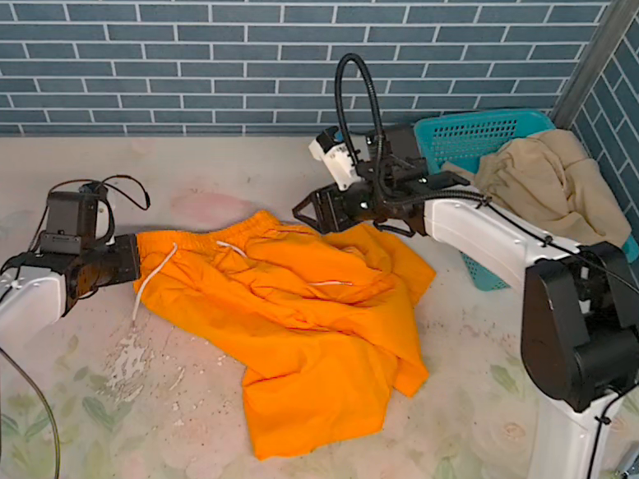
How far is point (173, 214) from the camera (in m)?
1.13
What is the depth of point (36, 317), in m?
0.61
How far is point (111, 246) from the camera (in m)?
0.85
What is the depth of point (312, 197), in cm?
88.7
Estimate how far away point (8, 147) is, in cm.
124.1
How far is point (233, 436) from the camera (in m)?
0.86
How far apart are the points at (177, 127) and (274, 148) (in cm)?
21.3
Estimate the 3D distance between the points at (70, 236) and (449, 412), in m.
0.60
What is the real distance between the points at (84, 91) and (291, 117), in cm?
42.4
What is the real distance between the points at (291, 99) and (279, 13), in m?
0.19
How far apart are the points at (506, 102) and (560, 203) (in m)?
0.27
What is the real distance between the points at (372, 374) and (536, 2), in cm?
69.5
